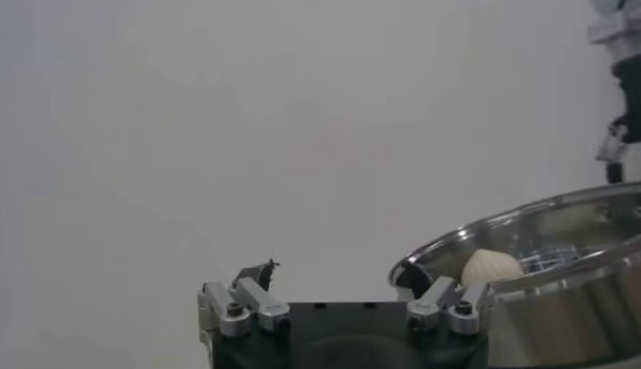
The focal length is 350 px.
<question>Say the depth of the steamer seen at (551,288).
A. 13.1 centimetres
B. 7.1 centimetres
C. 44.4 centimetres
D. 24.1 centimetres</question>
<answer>D</answer>
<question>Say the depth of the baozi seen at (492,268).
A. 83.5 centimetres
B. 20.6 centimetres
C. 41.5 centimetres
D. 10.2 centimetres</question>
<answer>C</answer>
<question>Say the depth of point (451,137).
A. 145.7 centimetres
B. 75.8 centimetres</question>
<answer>B</answer>
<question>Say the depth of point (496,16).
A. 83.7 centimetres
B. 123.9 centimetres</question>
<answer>A</answer>
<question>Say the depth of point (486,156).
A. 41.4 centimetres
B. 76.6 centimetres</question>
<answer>B</answer>
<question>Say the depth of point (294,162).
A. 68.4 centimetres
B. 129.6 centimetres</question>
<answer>A</answer>
